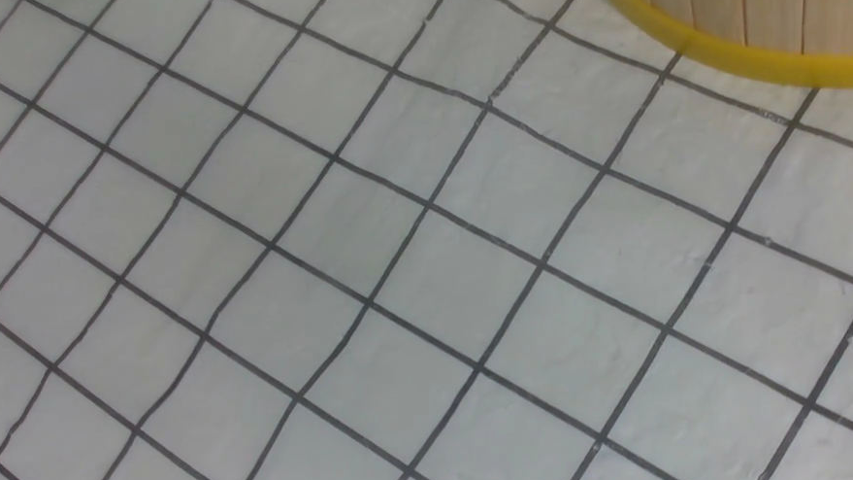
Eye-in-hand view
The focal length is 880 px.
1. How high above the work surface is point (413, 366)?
around 0.0 cm
